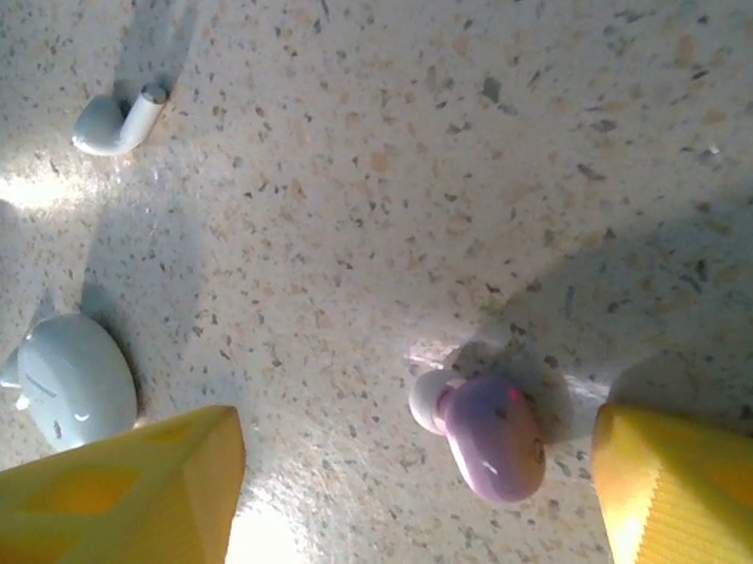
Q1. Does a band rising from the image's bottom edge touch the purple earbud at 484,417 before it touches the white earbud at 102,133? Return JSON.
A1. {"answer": "yes"}

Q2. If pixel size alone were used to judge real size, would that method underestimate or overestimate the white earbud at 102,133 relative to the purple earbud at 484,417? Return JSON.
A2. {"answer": "underestimate"}

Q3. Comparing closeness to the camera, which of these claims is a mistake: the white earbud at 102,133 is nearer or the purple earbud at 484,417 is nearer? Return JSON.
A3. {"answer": "the white earbud is nearer"}

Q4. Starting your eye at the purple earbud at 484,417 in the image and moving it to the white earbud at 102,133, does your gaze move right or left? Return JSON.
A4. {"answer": "left"}

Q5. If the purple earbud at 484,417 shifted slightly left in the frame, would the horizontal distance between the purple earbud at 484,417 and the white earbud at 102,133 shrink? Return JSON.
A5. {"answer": "yes"}

